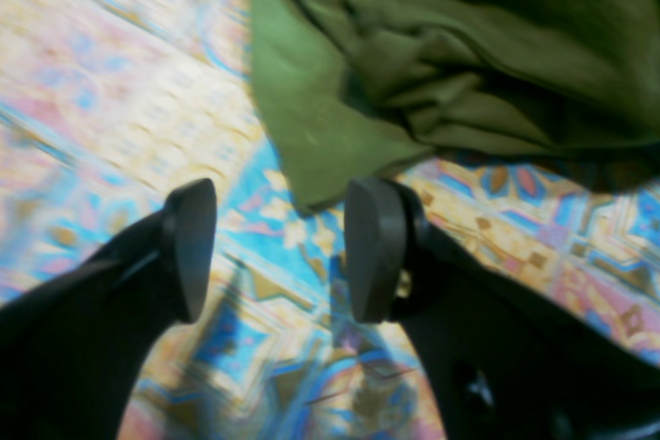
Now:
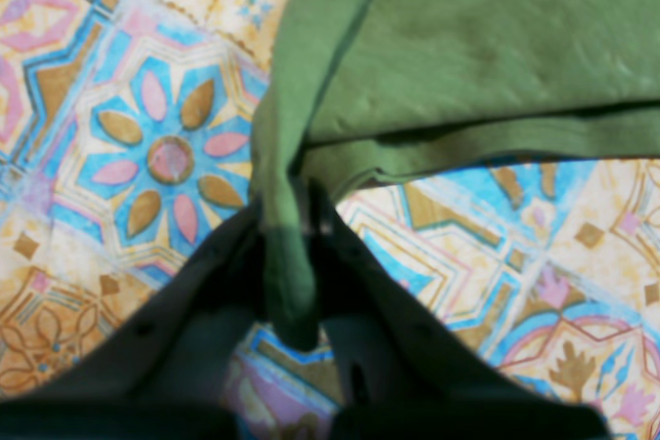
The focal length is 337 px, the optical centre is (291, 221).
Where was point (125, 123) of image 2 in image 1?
[68, 232]
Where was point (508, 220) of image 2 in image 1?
[320, 293]
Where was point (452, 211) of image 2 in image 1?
[281, 287]
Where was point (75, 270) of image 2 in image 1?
hidden
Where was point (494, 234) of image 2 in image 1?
[309, 303]
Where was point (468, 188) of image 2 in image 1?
[291, 271]
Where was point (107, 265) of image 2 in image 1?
hidden
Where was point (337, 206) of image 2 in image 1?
[204, 286]
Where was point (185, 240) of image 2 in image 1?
hidden
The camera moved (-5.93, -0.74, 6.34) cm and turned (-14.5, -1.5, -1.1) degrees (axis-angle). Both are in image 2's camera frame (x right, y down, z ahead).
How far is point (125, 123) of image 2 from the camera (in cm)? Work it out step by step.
Same point in image 1: (68, 232)
Lens distortion: small
With the camera's turn undone = (68, 232) rotated by (14.5, 1.5, 1.1) degrees = (76, 142)
Disparity in x = 76 - 125 = -49 px
Pixels from centre = 76 - 291 = -215 px
Depth = (focal length × move right - pixels from centre × move ahead) / disparity = (337 × (-5.93) - (-215) × 6.34) / (-49) = (-1998.41 - (-1363.1)) / (-49) = -635.31 / (-49) = 13.0 cm
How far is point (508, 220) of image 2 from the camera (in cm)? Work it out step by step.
Same point in image 1: (320, 293)
Lens distortion: small
With the camera's turn undone = (320, 293) rotated by (14.5, 1.5, 1.1) degrees = (328, 207)
Disparity in x = 328 - 508 = -180 px
Pixels from centre = 328 - 291 = 37 px
Depth = (focal length × move right - pixels from centre × move ahead) / disparity = (337 × (-5.93) - 37 × 6.34) / (-180) = (-1998.41 - 234.58) / (-180) = -2232.99 / (-180) = 12.4 cm
